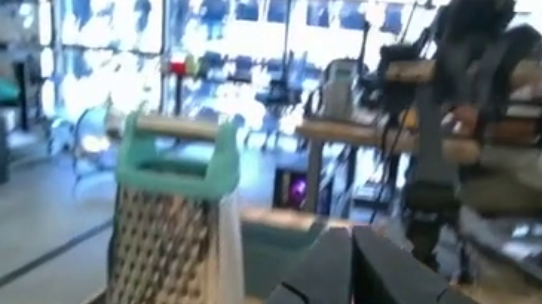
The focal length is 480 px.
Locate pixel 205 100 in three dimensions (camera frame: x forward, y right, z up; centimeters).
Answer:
(480.0, -62.8, 50.5)

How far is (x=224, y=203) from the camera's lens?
1.553ft

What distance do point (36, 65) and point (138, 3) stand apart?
42.53 inches

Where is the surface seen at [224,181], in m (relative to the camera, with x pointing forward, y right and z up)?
(0.464, -0.043, -0.029)

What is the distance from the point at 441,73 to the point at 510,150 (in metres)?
1.72

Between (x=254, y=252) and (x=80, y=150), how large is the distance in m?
3.82

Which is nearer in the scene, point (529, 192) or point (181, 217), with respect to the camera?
point (181, 217)

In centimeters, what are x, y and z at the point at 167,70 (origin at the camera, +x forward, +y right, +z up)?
(477.6, -99.4, 78.8)

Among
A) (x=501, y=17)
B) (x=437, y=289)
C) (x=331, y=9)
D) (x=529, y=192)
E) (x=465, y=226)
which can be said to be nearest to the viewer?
(x=437, y=289)

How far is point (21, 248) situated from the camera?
2.66 metres

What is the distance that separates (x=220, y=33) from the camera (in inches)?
184.79

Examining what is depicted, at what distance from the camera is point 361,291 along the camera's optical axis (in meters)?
0.09

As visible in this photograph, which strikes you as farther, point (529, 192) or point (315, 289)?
point (529, 192)

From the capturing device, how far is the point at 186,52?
4.74 meters

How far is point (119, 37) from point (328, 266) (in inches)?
197.13

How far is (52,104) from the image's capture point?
475.2cm

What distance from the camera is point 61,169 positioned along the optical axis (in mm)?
4122

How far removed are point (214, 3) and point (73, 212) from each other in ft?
7.97

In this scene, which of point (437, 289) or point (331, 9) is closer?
point (437, 289)

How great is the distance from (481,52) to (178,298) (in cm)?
38.1

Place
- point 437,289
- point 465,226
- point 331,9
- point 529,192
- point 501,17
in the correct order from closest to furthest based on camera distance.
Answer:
1. point 437,289
2. point 501,17
3. point 465,226
4. point 529,192
5. point 331,9

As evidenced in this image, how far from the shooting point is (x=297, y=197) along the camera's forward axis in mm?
2687

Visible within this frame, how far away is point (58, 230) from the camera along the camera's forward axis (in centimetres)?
290.1
